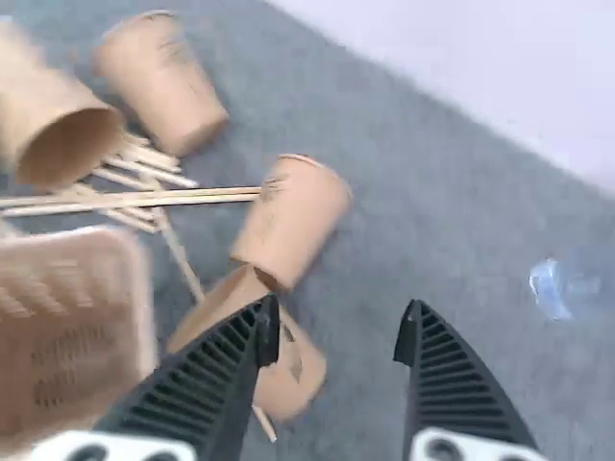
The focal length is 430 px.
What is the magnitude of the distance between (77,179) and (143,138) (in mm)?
56

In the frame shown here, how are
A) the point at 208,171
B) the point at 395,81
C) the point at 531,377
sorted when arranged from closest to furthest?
the point at 208,171
the point at 531,377
the point at 395,81

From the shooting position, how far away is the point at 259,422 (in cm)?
31.0

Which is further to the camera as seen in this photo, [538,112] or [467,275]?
[538,112]

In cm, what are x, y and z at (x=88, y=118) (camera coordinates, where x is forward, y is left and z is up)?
(30.5, 16.0, 7.9)

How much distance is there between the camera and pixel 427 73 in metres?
0.47

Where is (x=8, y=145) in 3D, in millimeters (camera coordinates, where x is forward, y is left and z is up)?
(257, 183, 51)

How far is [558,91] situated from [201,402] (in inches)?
19.17

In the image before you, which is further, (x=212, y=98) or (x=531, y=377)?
(x=531, y=377)

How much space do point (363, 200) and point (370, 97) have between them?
11.5 cm

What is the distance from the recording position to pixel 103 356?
286 mm

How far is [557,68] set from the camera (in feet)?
1.39

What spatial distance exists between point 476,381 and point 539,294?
0.40 m

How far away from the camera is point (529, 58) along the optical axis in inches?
16.64

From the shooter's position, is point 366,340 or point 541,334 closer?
point 366,340

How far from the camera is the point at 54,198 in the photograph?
30.4 cm

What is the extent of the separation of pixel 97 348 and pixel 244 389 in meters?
0.23

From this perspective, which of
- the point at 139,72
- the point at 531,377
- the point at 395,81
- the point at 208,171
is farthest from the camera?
the point at 395,81

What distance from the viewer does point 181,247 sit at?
326 mm

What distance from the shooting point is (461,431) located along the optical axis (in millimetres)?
80

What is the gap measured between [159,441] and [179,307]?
251mm

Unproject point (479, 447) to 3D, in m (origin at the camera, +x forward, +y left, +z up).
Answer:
(0.073, -0.028, -0.037)

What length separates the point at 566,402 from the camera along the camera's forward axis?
0.41 meters
